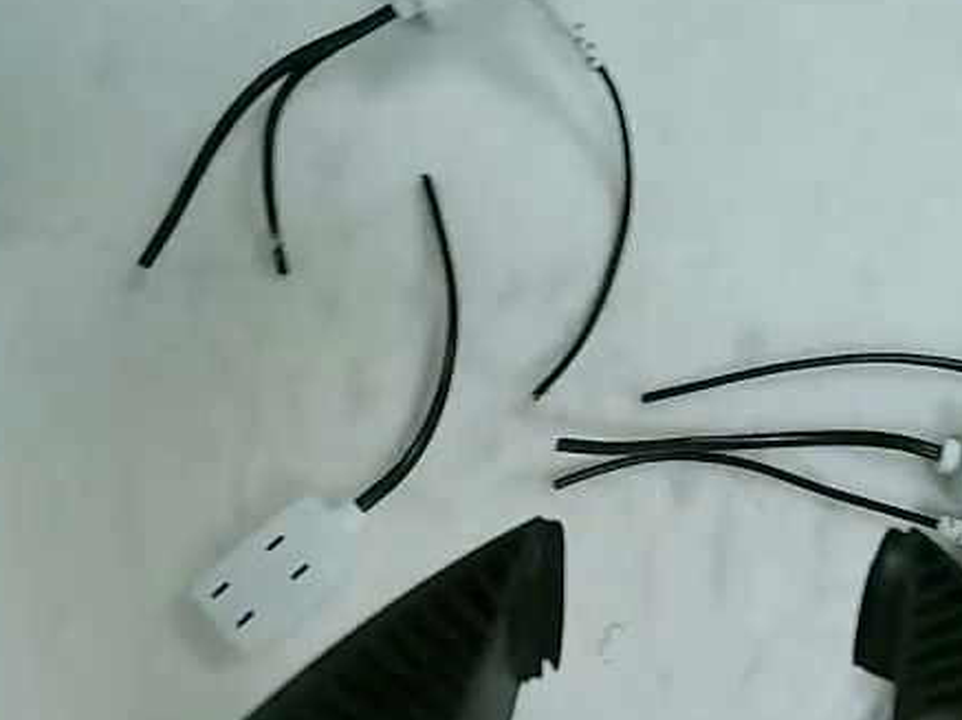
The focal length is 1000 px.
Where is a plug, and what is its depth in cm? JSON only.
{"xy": [278, 580], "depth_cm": 31.9}
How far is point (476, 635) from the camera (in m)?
0.111
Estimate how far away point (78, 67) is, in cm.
38.0
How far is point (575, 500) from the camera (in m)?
0.335
